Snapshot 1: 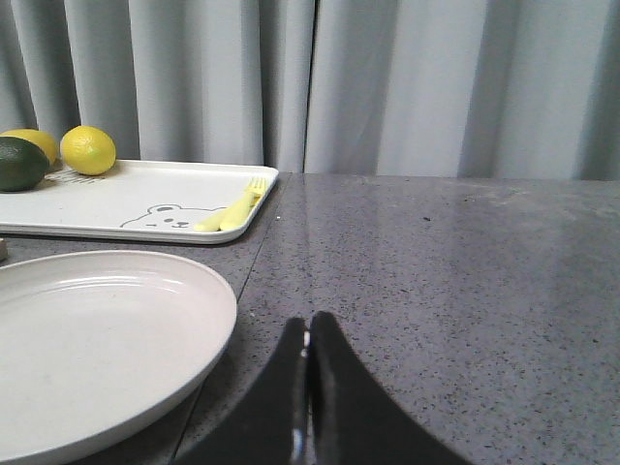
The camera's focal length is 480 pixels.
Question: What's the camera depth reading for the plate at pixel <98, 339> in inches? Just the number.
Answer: 11.7

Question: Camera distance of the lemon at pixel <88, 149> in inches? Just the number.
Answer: 24.5

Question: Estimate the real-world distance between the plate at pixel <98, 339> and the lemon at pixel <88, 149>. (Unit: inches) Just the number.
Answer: 15.5

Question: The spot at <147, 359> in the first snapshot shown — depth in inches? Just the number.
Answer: 11.0

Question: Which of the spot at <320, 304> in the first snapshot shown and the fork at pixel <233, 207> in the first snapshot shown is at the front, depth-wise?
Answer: spot at <320, 304> in the first snapshot shown

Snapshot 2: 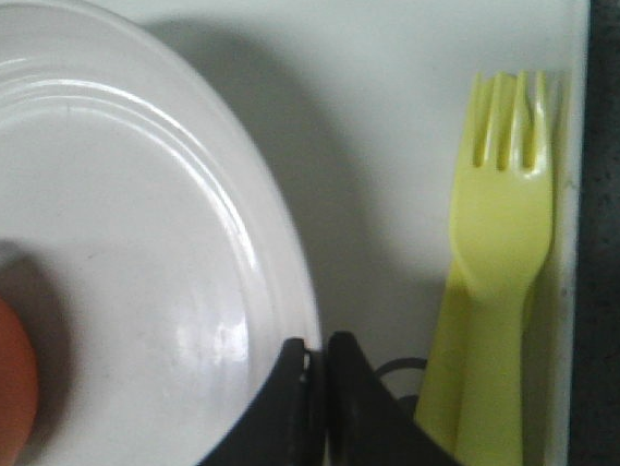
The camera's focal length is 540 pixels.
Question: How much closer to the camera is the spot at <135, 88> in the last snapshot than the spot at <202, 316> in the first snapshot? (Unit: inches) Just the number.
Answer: 6.1

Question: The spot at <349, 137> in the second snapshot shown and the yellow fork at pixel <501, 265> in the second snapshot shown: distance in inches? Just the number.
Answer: 2.4

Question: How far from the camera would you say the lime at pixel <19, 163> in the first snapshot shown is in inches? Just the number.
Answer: 22.0

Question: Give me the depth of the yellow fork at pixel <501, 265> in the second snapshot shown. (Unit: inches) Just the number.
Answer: 5.3

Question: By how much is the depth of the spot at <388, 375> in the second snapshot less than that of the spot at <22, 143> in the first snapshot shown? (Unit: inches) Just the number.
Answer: 16.6

